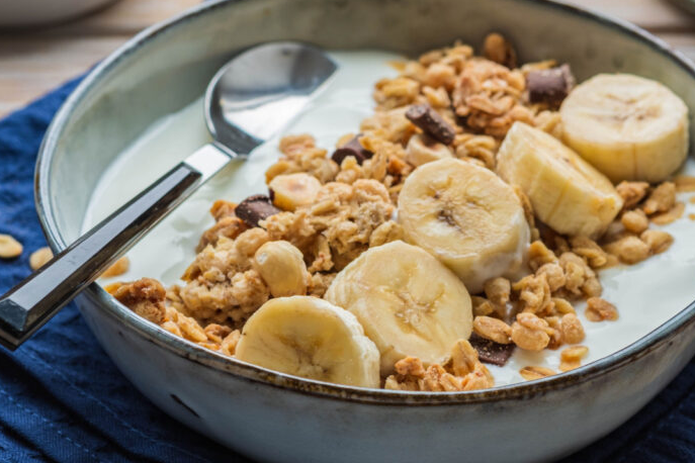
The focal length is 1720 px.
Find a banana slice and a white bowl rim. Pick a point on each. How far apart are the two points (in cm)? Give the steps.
Banana slice: at (311, 342), depth ~ 38.2 cm
White bowl rim: at (408, 395), depth ~ 35.9 cm
Difference across the image ~ 2.3 cm
Depth difference = 38.2 - 35.9 = 2.3 cm
Total distance = sqrt(difference across the image**2 + depth difference**2) = sqrt(2.3**2 + 2.3**2) = 3.3 cm
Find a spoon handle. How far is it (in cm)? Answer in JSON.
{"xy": [95, 251], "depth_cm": 39.6}
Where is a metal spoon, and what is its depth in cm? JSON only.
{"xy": [235, 135], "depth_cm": 46.9}
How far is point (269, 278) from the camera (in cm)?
40.6
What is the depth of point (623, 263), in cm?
43.4
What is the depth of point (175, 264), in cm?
43.0
